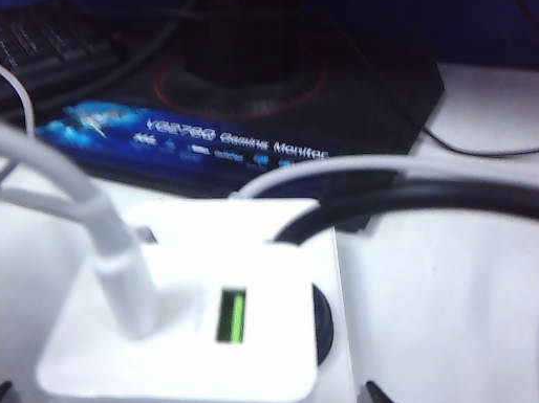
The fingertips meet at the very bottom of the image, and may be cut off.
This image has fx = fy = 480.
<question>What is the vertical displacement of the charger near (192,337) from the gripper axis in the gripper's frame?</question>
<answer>up by 0.024m</answer>
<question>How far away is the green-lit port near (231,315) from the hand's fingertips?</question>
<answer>0.026m</answer>
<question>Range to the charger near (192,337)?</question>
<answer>0.077m</answer>
